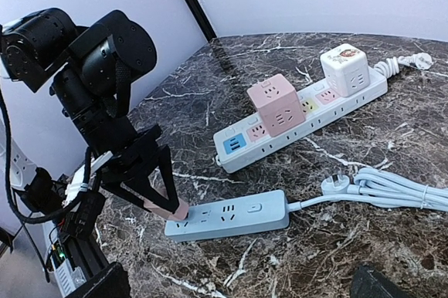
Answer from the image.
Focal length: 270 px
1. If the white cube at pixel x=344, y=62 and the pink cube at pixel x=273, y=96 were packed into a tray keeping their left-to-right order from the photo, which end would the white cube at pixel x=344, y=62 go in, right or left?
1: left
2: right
2
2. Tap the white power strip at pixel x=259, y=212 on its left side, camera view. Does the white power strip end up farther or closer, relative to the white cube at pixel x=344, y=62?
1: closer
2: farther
1
